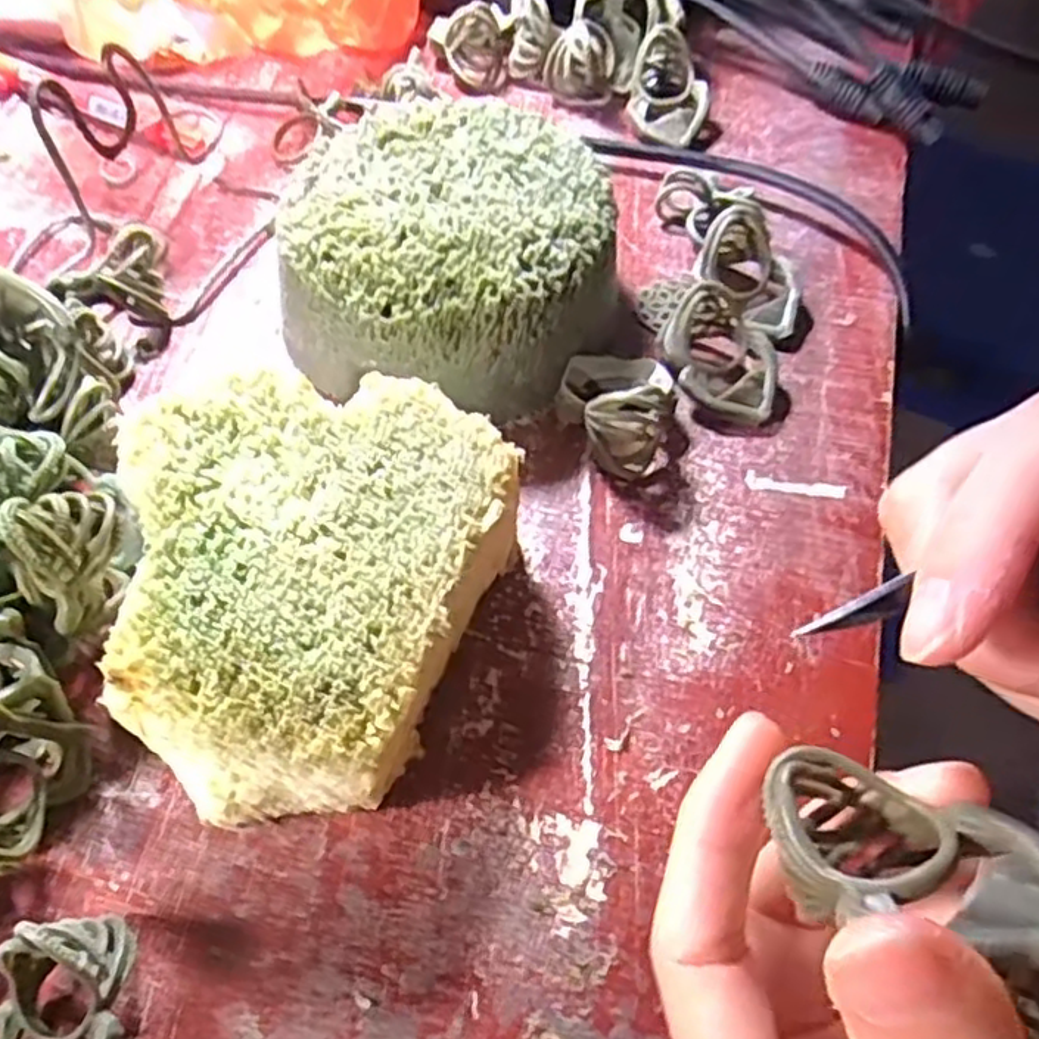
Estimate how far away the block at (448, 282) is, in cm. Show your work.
Edge pixels: (277, 262), (616, 262)
Real span ≈ 10.9 cm
Span in pixels = 616 - 277 = 339 px
Focal length ≈ 830 px
Distance from the camera = focal length * real span / span in pixels = 830 * 10.9 / 339 = 26.7 cm
